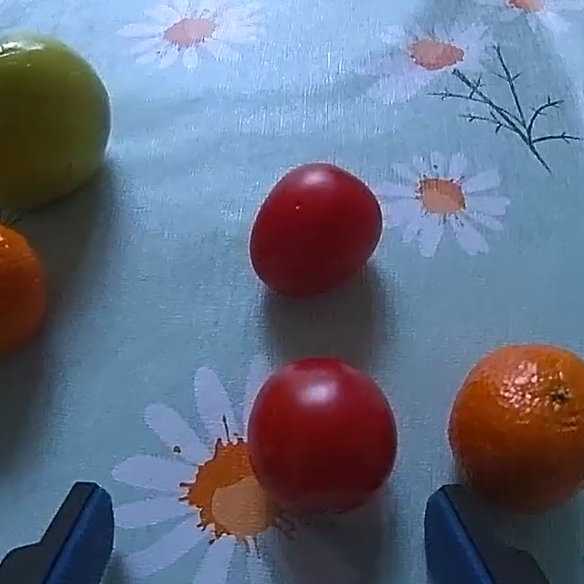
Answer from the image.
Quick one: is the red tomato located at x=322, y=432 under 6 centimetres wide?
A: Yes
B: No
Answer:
A
